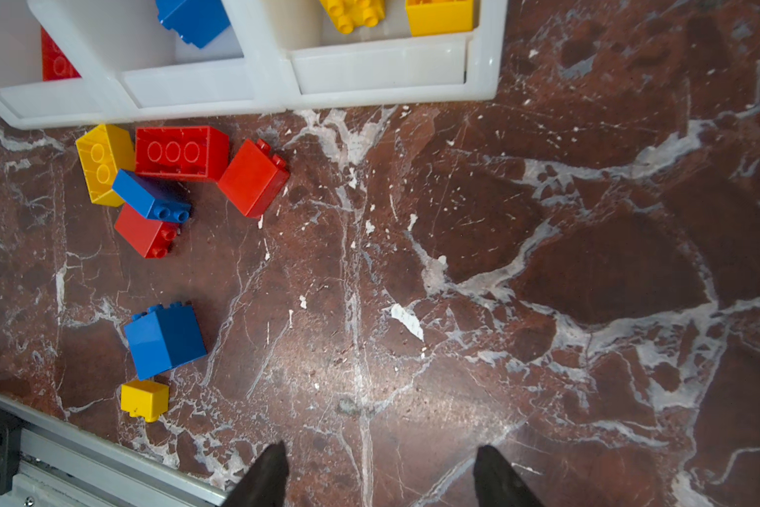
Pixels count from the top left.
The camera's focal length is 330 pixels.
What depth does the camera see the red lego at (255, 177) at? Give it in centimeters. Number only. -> 22.1
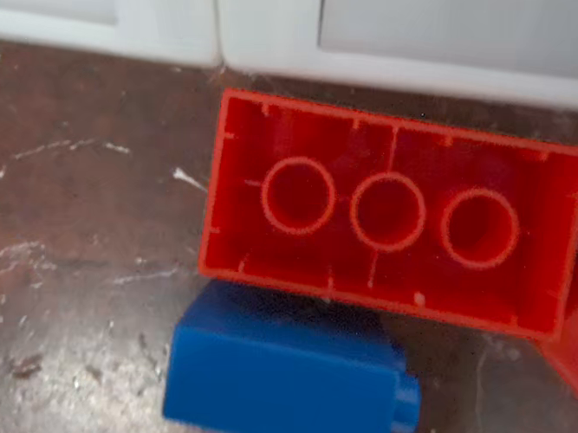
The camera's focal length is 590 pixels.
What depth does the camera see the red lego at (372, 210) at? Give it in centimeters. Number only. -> 10.7
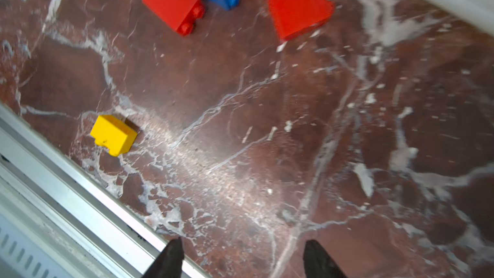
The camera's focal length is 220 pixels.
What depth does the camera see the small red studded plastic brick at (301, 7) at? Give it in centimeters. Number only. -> 16.3
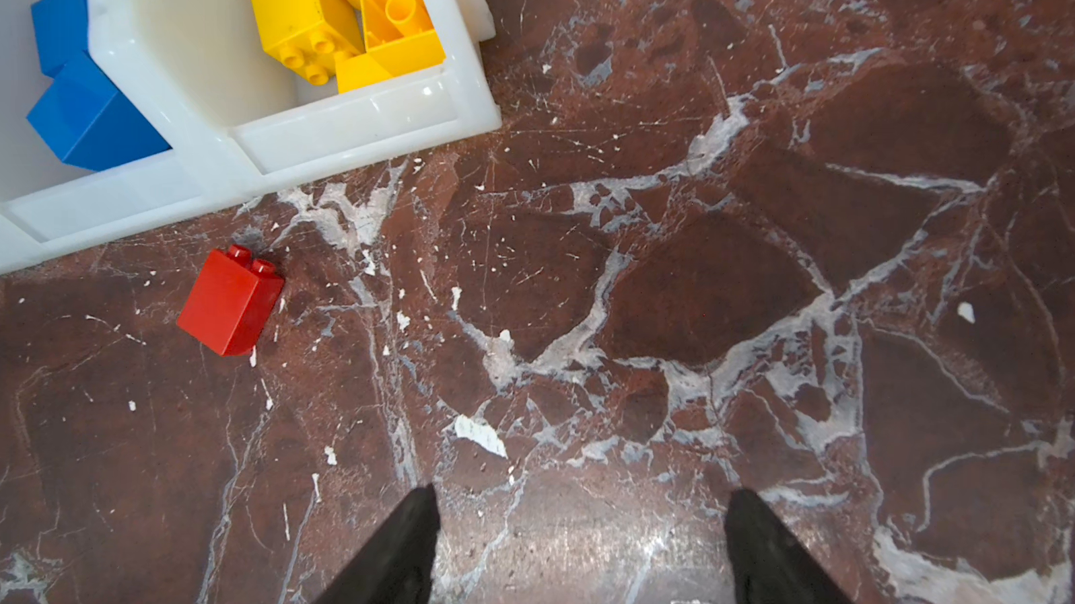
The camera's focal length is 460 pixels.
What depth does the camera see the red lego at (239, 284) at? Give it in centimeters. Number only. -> 21.4
